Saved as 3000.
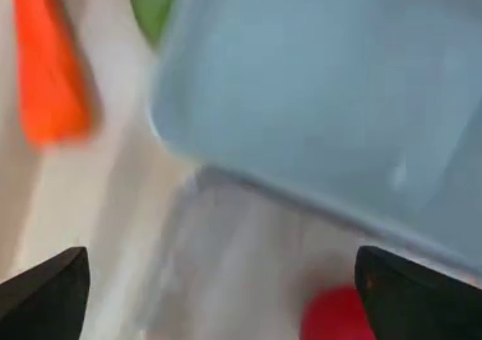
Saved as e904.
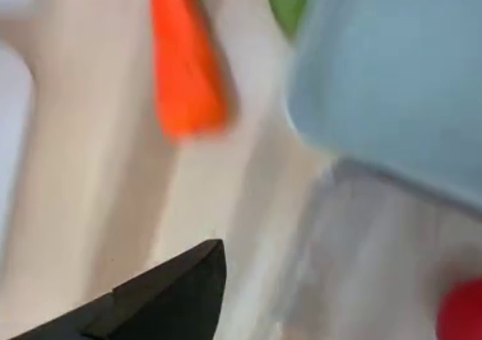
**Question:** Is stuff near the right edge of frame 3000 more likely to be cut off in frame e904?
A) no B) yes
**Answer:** B

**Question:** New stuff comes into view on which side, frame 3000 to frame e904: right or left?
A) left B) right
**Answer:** A

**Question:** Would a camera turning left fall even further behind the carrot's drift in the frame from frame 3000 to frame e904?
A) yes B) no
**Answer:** A

